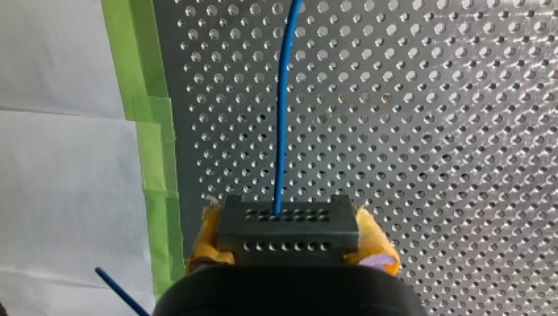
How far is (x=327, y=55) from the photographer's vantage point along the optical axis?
1.196 ft

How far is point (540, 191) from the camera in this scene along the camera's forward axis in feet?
1.28

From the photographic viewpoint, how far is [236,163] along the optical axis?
0.42 m

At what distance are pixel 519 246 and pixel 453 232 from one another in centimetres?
6.9

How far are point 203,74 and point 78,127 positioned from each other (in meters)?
0.16

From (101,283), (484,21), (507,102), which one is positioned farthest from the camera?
(101,283)

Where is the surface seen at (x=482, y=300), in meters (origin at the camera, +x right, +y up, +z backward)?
(0.229, -0.149, -0.452)

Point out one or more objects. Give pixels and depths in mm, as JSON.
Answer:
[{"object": "connector", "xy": [287, 219], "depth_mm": 118}]

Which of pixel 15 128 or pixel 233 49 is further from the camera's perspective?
pixel 15 128

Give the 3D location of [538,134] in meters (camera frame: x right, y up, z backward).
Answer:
(0.239, 0.032, -0.368)

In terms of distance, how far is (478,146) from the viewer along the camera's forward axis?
0.38m

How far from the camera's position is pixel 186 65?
385 mm

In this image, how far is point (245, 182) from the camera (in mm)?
428

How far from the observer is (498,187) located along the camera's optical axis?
15.61 inches

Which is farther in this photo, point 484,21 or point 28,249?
point 28,249

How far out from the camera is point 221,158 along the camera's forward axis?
16.52 inches

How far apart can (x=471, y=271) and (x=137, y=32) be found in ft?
1.40

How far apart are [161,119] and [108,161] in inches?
3.41
